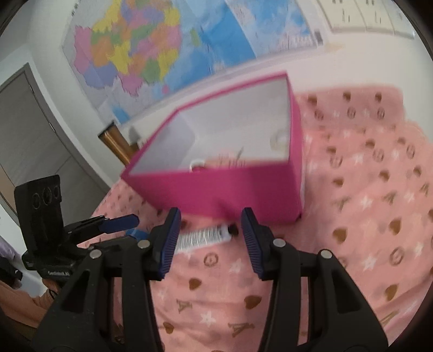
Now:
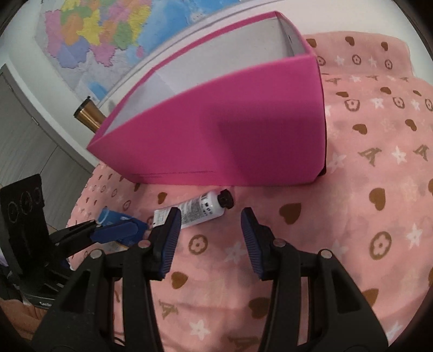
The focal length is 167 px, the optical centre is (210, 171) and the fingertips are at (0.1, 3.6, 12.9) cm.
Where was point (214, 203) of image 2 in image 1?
[225, 231]
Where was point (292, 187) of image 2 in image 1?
[279, 224]
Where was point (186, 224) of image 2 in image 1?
[202, 245]
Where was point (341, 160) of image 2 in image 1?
[315, 207]
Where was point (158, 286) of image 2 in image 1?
[177, 288]
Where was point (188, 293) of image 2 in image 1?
[201, 292]
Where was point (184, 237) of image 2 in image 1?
[200, 254]
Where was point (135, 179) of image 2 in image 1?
[158, 206]
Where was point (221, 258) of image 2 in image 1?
[227, 269]
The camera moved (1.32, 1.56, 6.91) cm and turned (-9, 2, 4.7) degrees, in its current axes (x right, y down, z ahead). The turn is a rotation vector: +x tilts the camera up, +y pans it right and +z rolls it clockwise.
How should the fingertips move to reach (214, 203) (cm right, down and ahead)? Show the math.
Same point in image 1: (225, 231)
Lens distortion: small
Without the rotation = (225, 231) rotated by (9, -2, -4.7) degrees = (222, 202)
Shift in x = 222 - 214 = 8 px, too small to triangulate
Depth by eye ≈ 13.9 cm
Right of the camera = (x - centre x) · depth / focal length = (214 - 210) · 13.9 / 167 = 0.3 cm
Down from the camera = (y - centre y) · depth / focal length = (203 - 171) · 13.9 / 167 = 2.7 cm
From the fingertips = (right, down, depth) - fingertips = (0.3, 2.7, 13.9) - (0.1, 3.6, 12.9) = (0.2, -0.9, 1.0) cm
Between the fingers? maybe
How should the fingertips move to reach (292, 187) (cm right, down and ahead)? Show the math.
Same point in image 1: (279, 224)
Lens distortion: too large to triangulate
Depth by eye ≈ 12.9 cm
Right of the camera ≈ 7.0 cm
Down from the camera ≈ 1.4 cm
From the fingertips = (right, down, depth) - fingertips = (7.0, 1.4, 12.9) - (0.1, 3.6, 12.9) = (6.9, -2.2, 0.0) cm
Between the fingers? no
